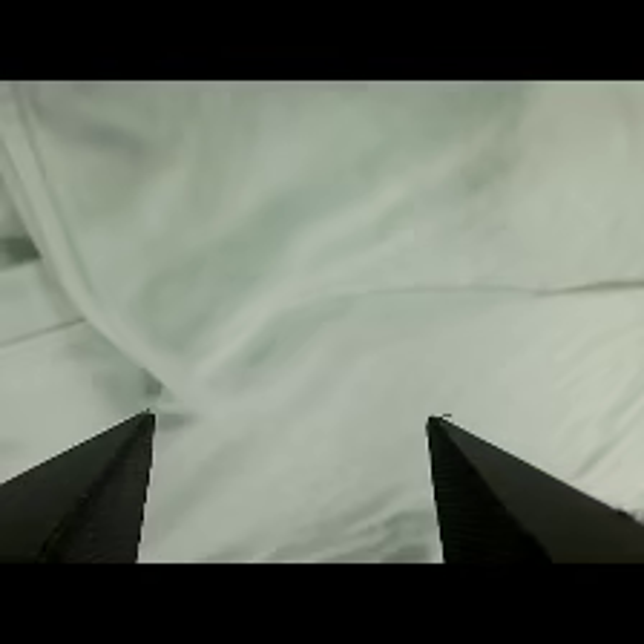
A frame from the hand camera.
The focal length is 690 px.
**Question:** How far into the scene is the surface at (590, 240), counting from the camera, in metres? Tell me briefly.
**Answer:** The surface at (590, 240) is at a depth of 0.300 meters.

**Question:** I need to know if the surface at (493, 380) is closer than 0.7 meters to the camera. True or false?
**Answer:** True.

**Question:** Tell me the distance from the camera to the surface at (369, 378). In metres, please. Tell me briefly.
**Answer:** The scene depth at the surface at (369, 378) is 0.279 meters.

